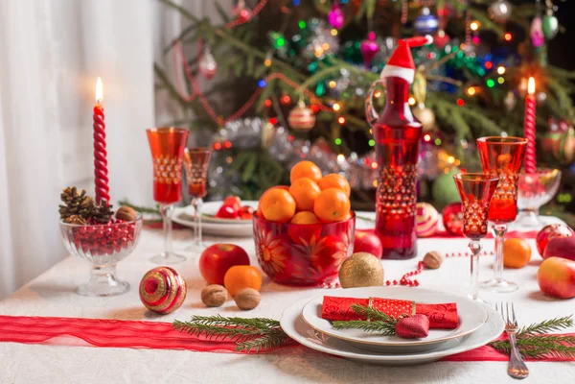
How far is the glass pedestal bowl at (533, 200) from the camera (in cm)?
147.7
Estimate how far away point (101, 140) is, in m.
1.147
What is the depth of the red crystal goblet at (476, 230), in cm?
101.2
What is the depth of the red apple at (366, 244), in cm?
126.5
